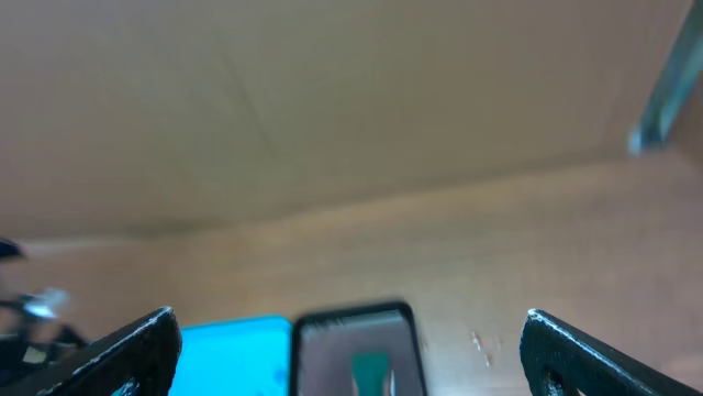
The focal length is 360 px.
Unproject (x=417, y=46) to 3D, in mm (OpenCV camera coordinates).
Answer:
(101, -216, 513)

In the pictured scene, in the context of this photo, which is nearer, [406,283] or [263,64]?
[263,64]

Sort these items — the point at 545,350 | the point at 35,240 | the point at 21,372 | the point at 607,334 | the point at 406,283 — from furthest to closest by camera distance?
the point at 35,240, the point at 406,283, the point at 607,334, the point at 21,372, the point at 545,350

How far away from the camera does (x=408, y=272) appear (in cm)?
61.4

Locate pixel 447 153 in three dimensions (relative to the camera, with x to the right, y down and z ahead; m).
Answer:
(0.186, -0.081, 0.670)

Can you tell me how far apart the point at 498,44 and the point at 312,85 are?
0.280m

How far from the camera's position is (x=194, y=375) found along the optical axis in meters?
0.563

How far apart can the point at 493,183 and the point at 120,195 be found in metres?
0.751

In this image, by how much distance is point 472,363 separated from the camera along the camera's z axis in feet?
1.610

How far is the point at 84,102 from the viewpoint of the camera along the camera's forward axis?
55.2 centimetres

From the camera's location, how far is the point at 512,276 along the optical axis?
56.6 centimetres

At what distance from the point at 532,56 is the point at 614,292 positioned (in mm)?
368

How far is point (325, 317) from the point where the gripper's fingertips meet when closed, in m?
0.518

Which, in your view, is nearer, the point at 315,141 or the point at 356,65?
the point at 356,65

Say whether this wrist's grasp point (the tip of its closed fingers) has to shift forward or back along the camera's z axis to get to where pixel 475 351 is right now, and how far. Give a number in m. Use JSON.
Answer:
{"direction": "forward", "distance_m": 0.406}

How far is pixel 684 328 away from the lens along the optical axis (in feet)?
1.526

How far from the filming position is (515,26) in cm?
50.1

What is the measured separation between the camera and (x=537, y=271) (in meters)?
0.564

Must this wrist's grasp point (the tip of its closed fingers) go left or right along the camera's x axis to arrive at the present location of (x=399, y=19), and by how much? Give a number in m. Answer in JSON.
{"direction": "right", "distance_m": 0.070}

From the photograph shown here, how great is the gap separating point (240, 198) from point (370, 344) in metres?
0.385

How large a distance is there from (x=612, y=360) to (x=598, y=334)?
0.531 m

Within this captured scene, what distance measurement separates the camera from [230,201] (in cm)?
73.3

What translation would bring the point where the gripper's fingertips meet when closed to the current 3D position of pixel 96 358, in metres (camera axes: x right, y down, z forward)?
(-0.047, -0.004, -0.028)

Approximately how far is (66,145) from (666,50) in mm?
990

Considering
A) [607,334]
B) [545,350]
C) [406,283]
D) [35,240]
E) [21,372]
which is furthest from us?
[35,240]

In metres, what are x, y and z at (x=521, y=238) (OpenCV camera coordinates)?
(0.298, 0.072, 0.612)

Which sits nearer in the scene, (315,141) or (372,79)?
(372,79)
